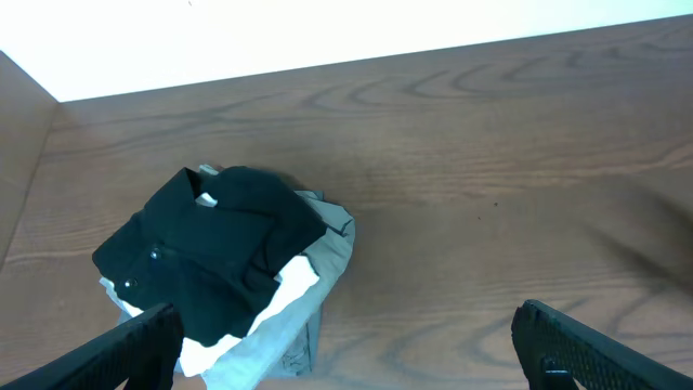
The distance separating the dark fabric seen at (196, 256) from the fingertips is 0.353 m.
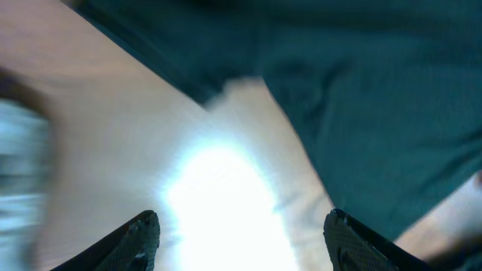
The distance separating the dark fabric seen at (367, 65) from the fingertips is 0.256 m.
